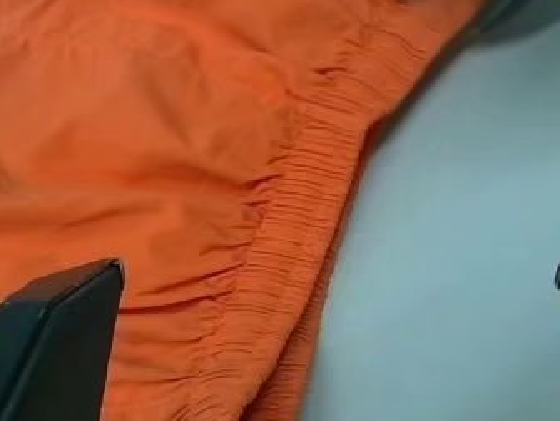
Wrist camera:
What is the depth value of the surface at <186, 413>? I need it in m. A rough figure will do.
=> Approximately 0.19 m
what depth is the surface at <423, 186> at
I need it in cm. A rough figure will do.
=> Approximately 24 cm
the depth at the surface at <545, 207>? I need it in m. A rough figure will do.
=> Approximately 0.23 m
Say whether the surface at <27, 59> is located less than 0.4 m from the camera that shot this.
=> Yes
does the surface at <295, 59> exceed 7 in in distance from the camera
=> Yes
